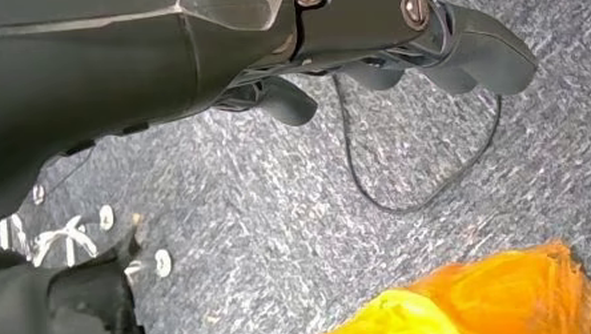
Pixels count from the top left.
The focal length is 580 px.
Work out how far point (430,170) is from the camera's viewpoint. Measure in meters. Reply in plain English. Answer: The z-distance from the camera to point (430,170) is 0.705m.
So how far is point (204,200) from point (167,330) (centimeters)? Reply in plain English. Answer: The real-world distance between point (204,200) and point (167,330) is approximately 25.0cm.
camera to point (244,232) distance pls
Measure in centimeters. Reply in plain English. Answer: The estimated depth of point (244,232) from the camera is 91.9cm.
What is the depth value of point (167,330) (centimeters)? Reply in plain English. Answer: In camera coordinates, point (167,330) has a depth of 103.4cm.
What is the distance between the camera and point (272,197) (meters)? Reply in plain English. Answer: In camera coordinates, point (272,197) has a depth of 0.884m.
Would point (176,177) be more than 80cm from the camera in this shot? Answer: yep
